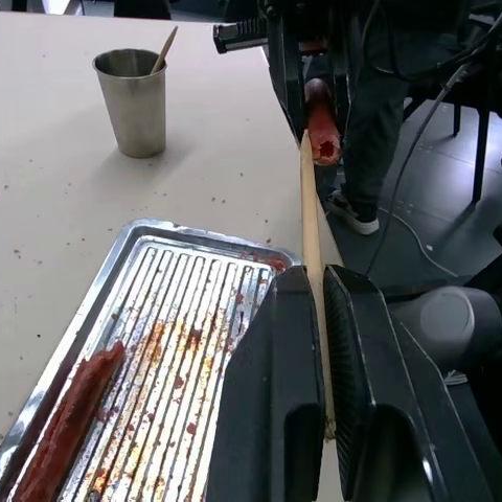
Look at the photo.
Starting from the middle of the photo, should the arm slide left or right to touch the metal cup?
left

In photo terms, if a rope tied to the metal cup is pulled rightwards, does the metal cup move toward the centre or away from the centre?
toward the centre

